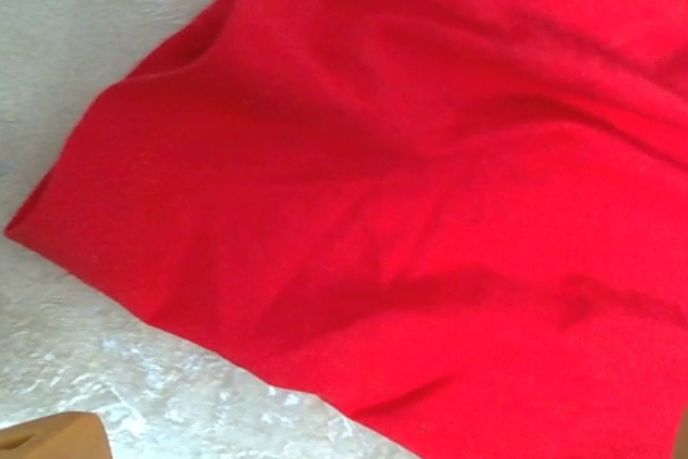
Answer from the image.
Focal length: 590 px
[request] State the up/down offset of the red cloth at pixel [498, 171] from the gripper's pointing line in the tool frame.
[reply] 10 mm up relative to the gripper axis.
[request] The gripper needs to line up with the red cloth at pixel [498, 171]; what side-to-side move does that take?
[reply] Roughly 33 mm to the right for the red cloth at pixel [498, 171].
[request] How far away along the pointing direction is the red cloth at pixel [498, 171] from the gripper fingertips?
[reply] About 90 mm.
